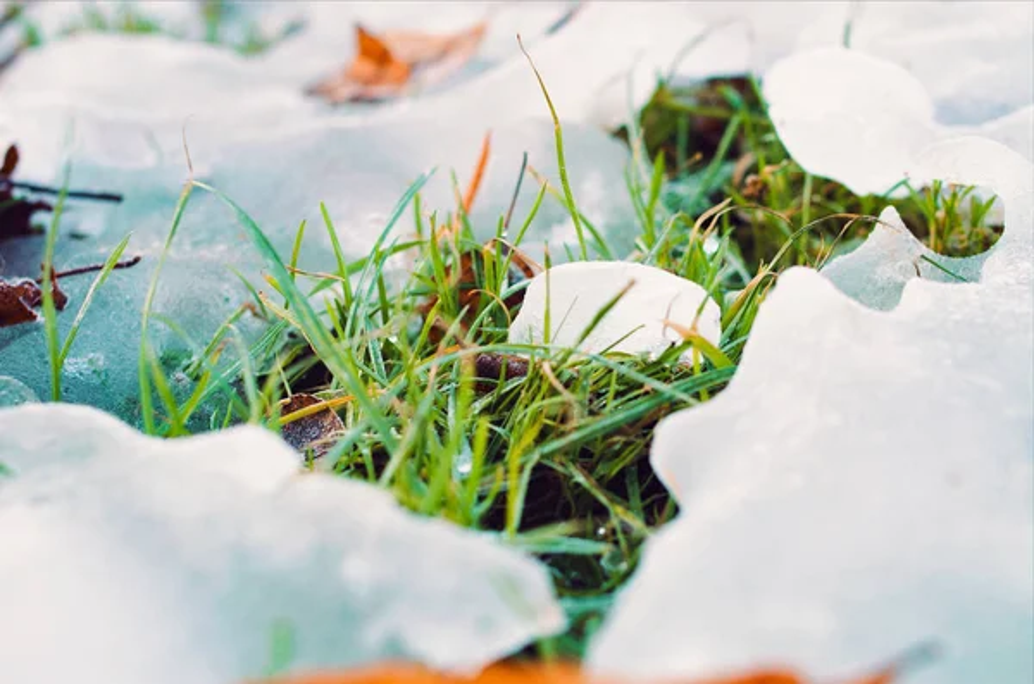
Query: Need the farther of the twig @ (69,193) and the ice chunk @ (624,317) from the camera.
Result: The farther one is the twig.
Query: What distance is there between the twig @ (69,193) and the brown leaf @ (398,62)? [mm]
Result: approx 285 millimeters
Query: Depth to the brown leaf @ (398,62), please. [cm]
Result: About 77.3 centimeters from the camera.
